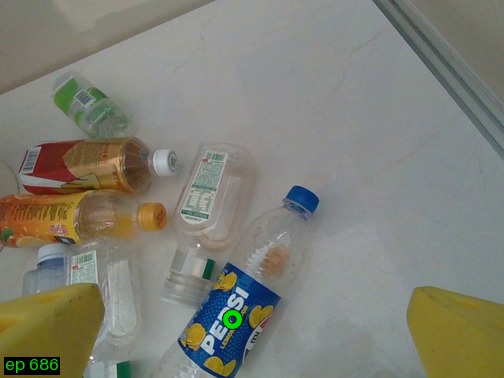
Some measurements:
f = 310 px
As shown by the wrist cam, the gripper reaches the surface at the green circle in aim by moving down.
